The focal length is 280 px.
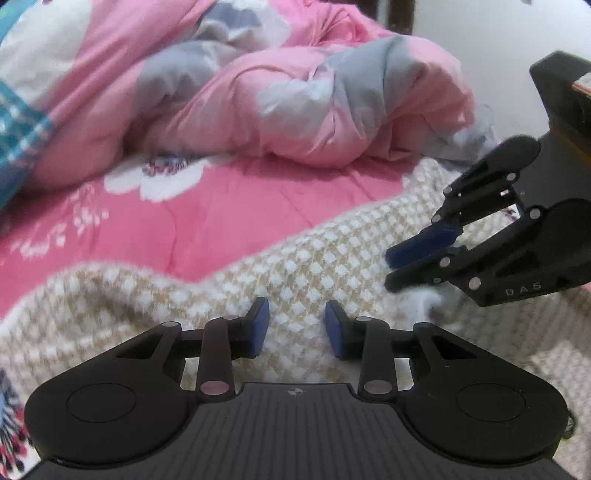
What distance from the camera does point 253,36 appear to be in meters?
0.33

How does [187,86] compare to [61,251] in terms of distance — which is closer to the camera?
[61,251]

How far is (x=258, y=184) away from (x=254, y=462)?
0.936 ft

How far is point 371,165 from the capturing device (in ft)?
1.07

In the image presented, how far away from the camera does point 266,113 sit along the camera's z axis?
25.5cm

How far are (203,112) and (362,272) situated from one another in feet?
0.83

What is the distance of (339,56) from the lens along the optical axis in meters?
0.26

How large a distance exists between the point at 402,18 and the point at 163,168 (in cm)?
146.1

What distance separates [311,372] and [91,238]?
245 millimetres

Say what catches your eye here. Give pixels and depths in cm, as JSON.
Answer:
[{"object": "pink bed", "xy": [207, 218], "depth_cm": 25.6}]

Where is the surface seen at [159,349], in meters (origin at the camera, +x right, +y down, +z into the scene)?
(-0.043, 0.032, 0.074)

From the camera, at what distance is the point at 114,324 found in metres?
0.13

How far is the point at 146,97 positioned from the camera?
27.9cm

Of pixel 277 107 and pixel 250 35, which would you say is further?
pixel 250 35

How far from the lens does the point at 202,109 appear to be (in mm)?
278

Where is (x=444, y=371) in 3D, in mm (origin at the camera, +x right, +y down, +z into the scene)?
(40, 34, 61)

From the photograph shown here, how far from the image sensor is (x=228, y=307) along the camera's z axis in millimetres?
138

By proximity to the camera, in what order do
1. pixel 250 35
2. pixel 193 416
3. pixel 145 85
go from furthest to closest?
pixel 250 35, pixel 145 85, pixel 193 416
